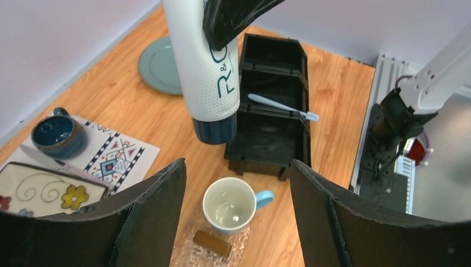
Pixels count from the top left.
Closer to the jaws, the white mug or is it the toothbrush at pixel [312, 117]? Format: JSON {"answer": "white mug"}
